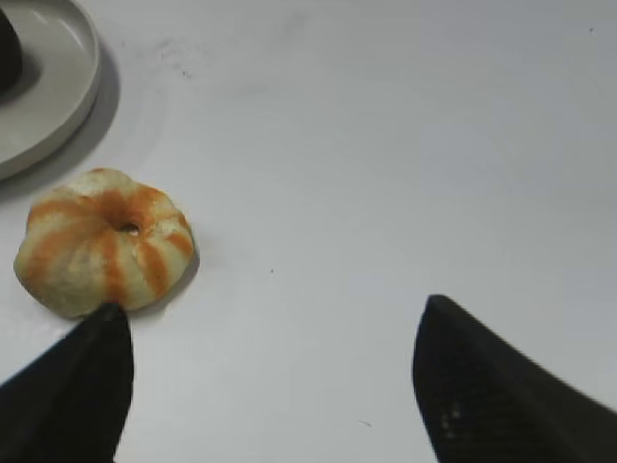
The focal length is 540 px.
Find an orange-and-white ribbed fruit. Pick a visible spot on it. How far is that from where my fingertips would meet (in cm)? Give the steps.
Where the fingertips would meet: at (275, 343), depth ≈ 12.1 cm
Orange-and-white ribbed fruit: at (107, 258), depth ≈ 31.7 cm
Forward = object depth - fingertip depth = 31.7 - 12.1 = 19.6 cm
Right of the fingertips ≈ -10.0 cm
Down from the fingertips ≈ -0.9 cm
Distance = √(forward² + right² + down²) = √(19.6² + (-10.0)² + (-0.9)²) = 22.0 cm
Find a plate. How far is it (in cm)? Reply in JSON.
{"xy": [47, 107], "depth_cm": 42.2}
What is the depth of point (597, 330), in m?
0.332
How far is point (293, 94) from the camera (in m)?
0.433
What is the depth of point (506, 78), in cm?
43.6
